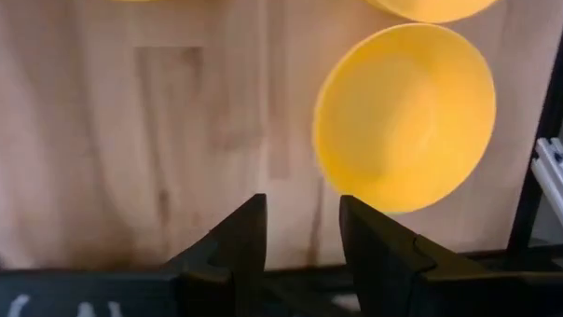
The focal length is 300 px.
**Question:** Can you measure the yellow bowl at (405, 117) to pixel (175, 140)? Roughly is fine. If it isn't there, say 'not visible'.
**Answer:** 18 cm

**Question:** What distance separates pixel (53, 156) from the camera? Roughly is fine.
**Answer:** 22 cm

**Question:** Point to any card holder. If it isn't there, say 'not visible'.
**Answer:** not visible

